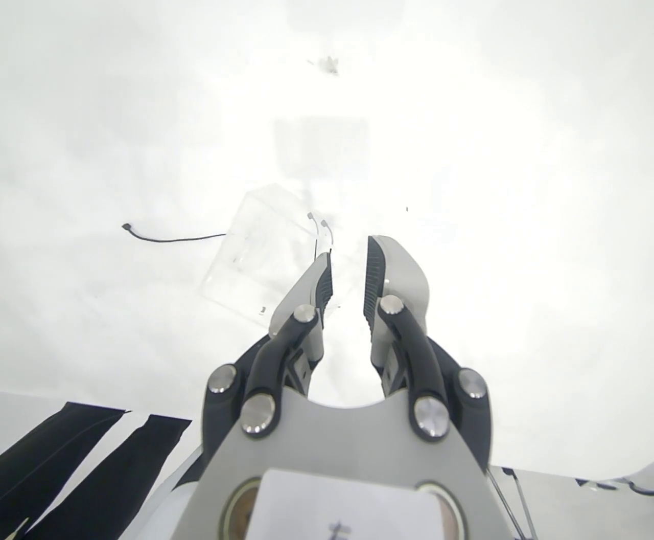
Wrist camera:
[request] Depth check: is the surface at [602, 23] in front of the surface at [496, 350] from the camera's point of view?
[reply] Yes.
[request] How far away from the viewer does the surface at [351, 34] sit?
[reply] 137 millimetres.
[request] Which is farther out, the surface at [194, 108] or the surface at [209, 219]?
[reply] The surface at [209, 219].
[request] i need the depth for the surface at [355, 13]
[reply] 133 millimetres.
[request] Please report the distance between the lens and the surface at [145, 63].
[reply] 148 millimetres.
